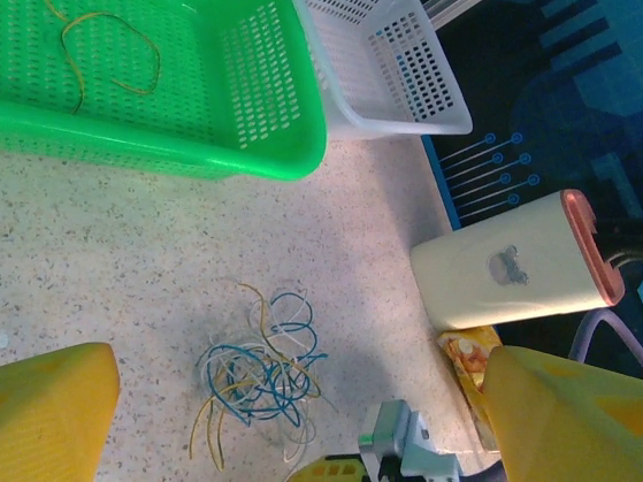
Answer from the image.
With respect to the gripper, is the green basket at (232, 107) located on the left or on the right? Left.
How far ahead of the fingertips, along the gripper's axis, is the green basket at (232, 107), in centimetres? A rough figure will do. 36 cm.
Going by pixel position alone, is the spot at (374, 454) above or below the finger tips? Below.
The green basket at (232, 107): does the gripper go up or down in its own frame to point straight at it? Down.
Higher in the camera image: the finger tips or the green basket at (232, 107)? The green basket at (232, 107).
